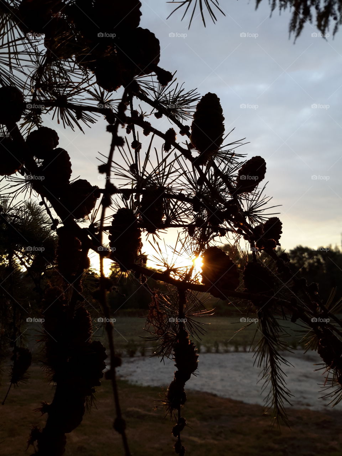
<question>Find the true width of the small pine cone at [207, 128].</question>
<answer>0.017 m</answer>
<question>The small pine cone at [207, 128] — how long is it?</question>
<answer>0.036 m</answer>
